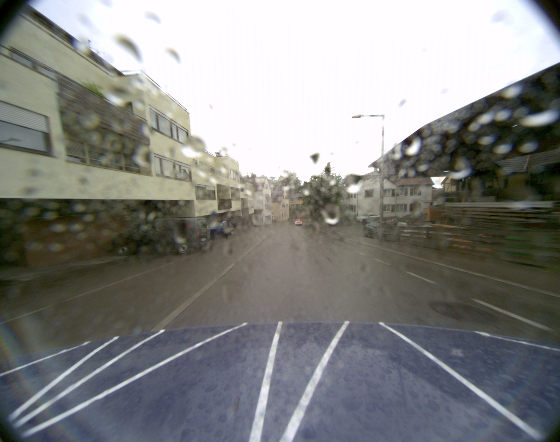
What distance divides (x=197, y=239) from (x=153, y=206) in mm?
7416

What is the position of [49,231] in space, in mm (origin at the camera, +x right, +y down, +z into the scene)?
(-9135, 329, 7745)

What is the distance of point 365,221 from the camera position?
1227 inches

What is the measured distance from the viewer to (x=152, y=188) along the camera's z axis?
10950 mm

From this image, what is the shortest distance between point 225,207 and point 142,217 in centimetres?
906

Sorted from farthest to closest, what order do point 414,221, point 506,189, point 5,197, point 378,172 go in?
point 378,172
point 506,189
point 414,221
point 5,197

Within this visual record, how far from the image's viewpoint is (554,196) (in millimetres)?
18083

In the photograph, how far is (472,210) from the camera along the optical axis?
11903 mm

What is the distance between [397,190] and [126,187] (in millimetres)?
35496

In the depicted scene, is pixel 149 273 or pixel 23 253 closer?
pixel 149 273

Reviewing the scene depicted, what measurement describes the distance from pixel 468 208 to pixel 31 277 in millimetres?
20590

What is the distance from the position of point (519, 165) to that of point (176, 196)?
33.4 meters

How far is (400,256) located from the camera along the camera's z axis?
8572 millimetres

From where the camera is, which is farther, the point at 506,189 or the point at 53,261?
the point at 506,189

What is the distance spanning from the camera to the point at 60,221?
8.11 meters

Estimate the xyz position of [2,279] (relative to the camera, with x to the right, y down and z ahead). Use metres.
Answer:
(-9.04, 1.82, 6.38)

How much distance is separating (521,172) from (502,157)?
939 centimetres

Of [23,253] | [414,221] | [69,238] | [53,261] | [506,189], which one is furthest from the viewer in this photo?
[506,189]

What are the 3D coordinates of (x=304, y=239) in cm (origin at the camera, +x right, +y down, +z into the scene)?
(198, 143, 1675)

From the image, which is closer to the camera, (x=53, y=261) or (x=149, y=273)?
(x=149, y=273)

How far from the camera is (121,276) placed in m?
6.48

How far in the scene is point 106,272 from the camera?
710cm

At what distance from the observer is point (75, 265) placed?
27.1 ft
